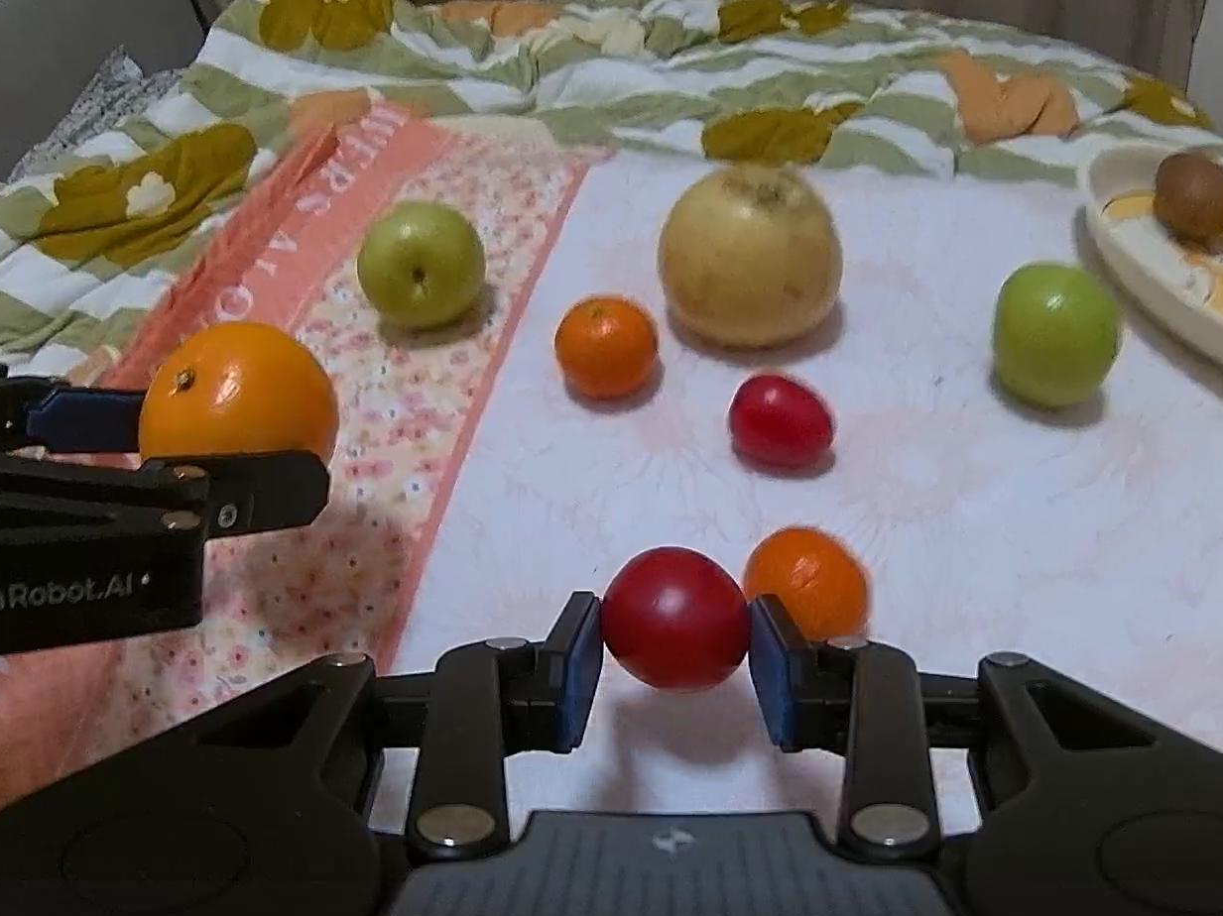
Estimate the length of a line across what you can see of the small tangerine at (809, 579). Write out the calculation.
Physical span ≈ 3.5 cm
Opposite edges: (759, 544), (868, 620)
Apparent span = √((868 - 759)² + (620 - 544)²) = 133 px
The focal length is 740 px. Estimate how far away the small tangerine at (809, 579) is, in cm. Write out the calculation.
Distance = focal length × physical span / apparent span = 740 × 3.5 / 133 = 19.5 cm
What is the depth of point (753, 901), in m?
0.048
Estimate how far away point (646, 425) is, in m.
0.260
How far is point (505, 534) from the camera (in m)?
0.231
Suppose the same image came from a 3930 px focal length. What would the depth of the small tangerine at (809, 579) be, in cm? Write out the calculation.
Distance = focal length × physical span / apparent span = 3930 × 3.5 / 133 = 103.4 cm
